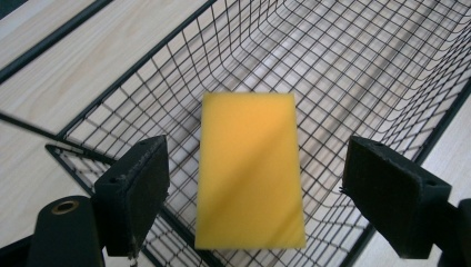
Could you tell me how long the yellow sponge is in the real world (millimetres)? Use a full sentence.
The length of the yellow sponge is about 105 millimetres.
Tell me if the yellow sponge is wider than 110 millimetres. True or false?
False
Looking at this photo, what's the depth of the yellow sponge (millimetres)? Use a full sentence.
Looking through the camera, the yellow sponge is about 160 millimetres away.
